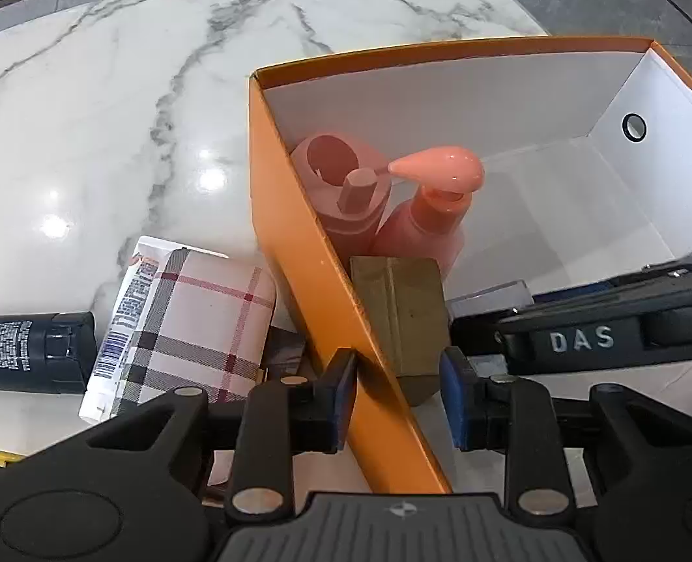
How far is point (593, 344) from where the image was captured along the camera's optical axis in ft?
0.413

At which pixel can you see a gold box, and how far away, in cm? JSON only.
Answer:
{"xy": [401, 311], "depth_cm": 19.9}

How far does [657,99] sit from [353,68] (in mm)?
242

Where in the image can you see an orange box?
(309, 266)

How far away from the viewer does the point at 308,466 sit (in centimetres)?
23.2

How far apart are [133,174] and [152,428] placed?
251 millimetres

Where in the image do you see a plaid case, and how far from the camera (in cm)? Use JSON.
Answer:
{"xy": [205, 324], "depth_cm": 21.1}

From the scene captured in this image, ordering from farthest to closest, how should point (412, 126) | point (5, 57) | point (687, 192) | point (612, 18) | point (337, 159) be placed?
point (612, 18) > point (5, 57) > point (687, 192) > point (412, 126) > point (337, 159)

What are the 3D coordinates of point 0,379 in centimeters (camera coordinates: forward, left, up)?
(20.4, 18.3, -5.4)

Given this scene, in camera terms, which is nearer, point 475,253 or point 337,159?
point 337,159

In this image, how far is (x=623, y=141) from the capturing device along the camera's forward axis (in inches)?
13.10

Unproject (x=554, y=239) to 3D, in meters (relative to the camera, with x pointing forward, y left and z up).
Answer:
(0.311, -0.142, 0.027)

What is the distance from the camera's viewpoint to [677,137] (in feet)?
0.928

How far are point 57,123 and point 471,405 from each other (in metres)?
0.348

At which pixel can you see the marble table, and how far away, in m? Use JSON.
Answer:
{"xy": [75, 103], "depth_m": 0.315}

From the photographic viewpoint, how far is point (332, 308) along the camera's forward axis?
0.171 m

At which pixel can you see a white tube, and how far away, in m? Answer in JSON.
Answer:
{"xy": [124, 324], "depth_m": 0.228}

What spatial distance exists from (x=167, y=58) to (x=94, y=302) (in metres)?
0.211

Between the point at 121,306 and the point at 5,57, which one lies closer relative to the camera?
the point at 121,306

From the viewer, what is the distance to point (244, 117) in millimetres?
326

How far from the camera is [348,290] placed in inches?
5.87

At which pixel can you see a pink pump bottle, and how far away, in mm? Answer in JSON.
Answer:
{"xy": [433, 213], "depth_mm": 214}

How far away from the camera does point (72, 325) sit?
0.217m
